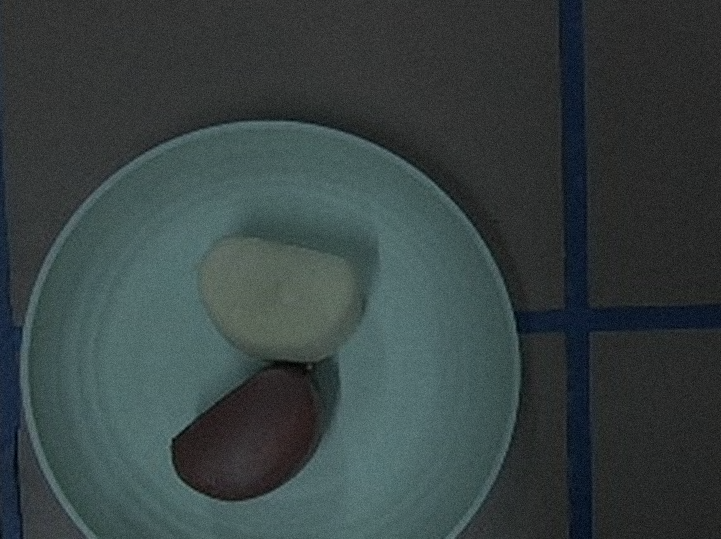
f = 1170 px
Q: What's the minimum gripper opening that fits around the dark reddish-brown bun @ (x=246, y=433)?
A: 3.9 cm.
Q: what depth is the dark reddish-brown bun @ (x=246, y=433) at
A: 45.1 cm.
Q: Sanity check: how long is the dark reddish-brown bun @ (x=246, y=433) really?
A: 6.0 cm.
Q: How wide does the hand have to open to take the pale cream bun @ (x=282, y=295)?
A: 6.4 cm.
